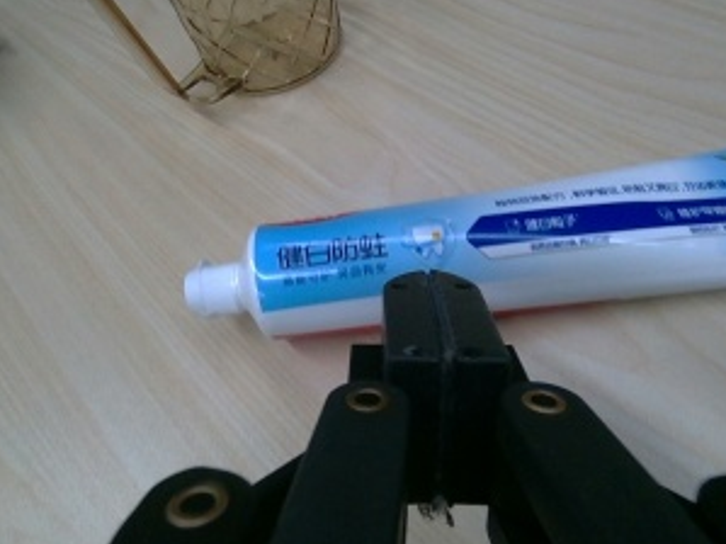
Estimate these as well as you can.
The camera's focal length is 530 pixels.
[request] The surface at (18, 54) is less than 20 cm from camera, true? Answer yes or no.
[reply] no
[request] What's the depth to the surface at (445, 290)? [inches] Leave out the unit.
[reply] 3.9
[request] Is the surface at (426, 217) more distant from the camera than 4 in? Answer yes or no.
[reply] yes
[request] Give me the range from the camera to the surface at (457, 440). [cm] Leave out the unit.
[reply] 7.7
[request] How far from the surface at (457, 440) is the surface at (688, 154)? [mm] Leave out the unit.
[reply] 176
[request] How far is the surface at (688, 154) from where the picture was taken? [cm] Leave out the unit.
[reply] 19.6
